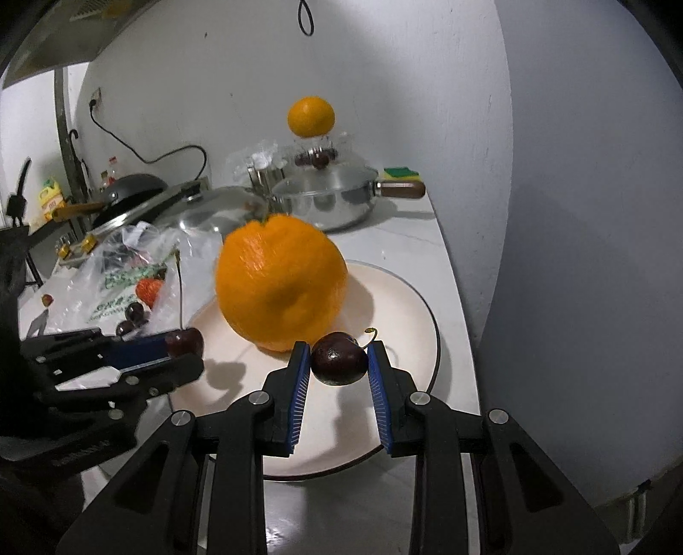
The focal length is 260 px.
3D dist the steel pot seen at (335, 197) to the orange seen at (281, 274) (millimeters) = 211
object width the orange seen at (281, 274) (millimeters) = 86
